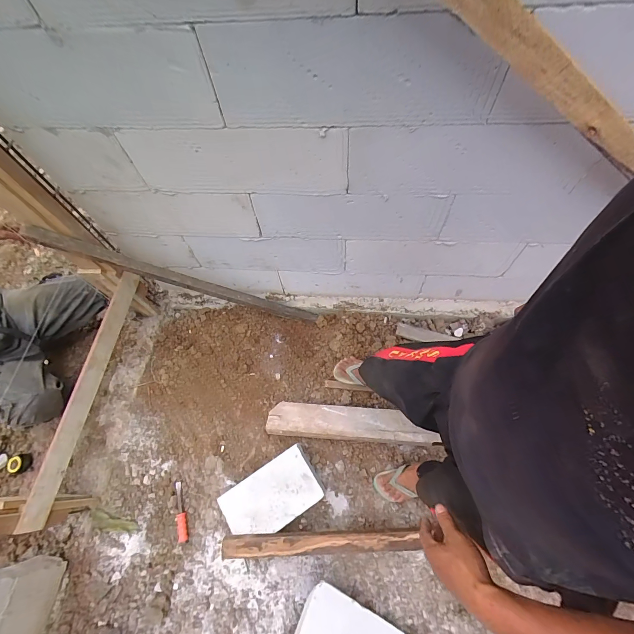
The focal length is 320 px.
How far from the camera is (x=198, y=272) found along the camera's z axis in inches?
50.01

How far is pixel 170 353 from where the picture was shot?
1.370 metres

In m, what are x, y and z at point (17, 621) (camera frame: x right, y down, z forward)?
(-0.812, 0.824, 0.857)

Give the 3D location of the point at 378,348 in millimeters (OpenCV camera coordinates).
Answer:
(261, 135, 1339)

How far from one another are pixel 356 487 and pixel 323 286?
77.5 centimetres

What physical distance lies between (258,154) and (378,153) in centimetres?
29.5

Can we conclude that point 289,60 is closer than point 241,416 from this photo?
Yes

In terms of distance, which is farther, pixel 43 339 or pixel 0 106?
pixel 43 339

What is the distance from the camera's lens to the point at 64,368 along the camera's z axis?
129.1 cm

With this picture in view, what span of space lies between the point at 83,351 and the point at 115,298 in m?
0.341

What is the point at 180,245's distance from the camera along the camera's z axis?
3.740 feet

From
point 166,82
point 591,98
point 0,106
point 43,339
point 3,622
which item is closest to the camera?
point 591,98

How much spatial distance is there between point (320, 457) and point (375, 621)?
472mm

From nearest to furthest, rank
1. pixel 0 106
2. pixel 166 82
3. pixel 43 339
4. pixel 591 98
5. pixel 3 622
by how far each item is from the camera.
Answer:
1. pixel 591 98
2. pixel 166 82
3. pixel 0 106
4. pixel 3 622
5. pixel 43 339

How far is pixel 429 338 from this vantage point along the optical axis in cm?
132.1

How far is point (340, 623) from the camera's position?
0.884 meters

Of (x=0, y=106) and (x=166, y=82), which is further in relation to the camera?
(x=0, y=106)

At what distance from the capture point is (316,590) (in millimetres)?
945

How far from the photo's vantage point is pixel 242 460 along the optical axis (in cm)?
118.7

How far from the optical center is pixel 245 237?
1085 mm

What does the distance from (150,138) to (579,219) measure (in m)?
1.148

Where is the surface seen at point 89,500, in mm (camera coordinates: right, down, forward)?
(-790, 638, 1097)

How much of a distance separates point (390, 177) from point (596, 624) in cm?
85.6
